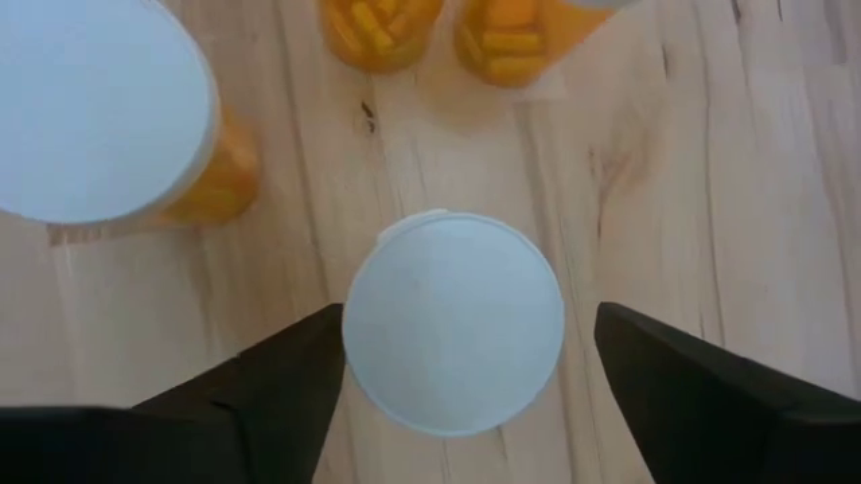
If fog creeps into the image from the top edge, which of the white cap seen at (x=455, y=311) or the bottle seen at (x=374, y=28) is swallowed first?
1. the bottle
2. the white cap
-> 1. the bottle
First claim: the white cap seen at (x=455, y=311) is closer to the camera than the bottle seen at (x=374, y=28). Second claim: the bottle seen at (x=374, y=28) is closer to the camera than the white cap seen at (x=455, y=311). Which should be rejected, the first claim or the second claim?
1. the second claim
2. the first claim
-> 1. the second claim
After turning the picture upside down, would the white cap seen at (x=455, y=311) end up nearer the bottom edge than the bottle seen at (x=374, y=28)?
1. yes
2. no
-> 2. no
